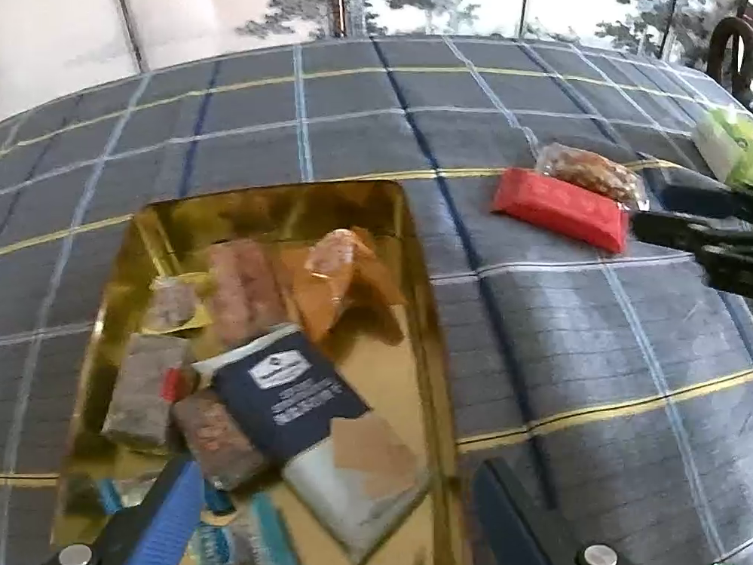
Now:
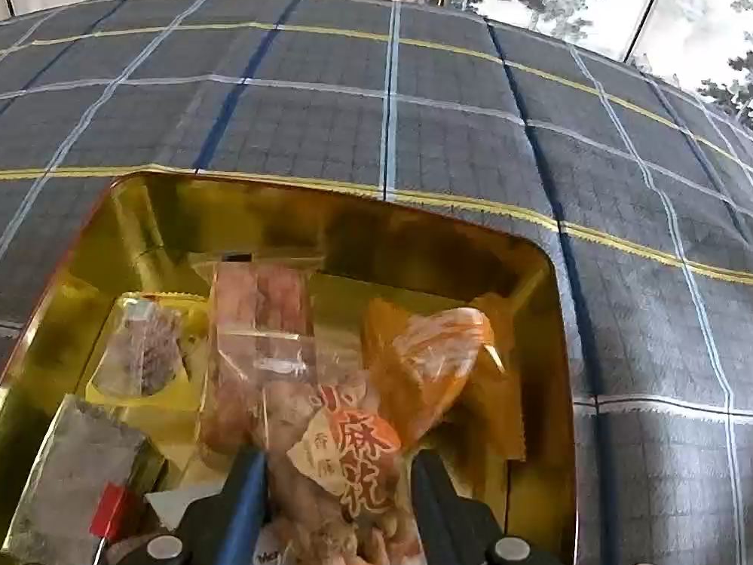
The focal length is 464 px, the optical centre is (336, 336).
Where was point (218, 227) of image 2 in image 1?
[203, 233]
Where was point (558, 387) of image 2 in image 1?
[419, 252]
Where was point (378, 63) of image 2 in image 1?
[290, 99]
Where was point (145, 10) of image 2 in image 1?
[102, 100]
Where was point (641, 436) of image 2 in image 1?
[513, 286]
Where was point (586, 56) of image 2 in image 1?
[460, 41]
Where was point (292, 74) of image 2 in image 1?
[229, 124]
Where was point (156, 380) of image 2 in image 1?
[185, 316]
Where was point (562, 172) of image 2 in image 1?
[436, 137]
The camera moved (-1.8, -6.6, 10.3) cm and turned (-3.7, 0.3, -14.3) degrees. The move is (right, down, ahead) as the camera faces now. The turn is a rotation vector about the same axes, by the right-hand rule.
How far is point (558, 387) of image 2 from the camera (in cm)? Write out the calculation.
In image 1: (419, 252)
Lens distortion: too large to triangulate
Estimated depth: about 13.9 cm
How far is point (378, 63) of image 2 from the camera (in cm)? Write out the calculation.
In image 1: (290, 99)
Lens distortion: too large to triangulate
Estimated depth: about 31.6 cm
